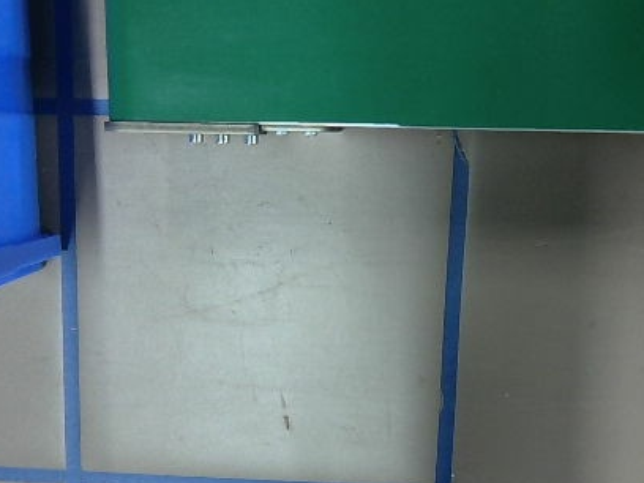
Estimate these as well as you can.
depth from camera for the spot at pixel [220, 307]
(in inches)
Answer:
Around 18.3 inches.
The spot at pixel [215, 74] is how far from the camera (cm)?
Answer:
Around 37.4 centimeters.
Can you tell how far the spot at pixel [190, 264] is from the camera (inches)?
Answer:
Around 18.2 inches.
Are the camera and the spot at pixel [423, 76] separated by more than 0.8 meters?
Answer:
No.
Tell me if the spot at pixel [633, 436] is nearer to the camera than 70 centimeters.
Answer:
Yes.
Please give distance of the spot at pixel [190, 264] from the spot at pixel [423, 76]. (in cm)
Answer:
Around 19.2 centimeters.
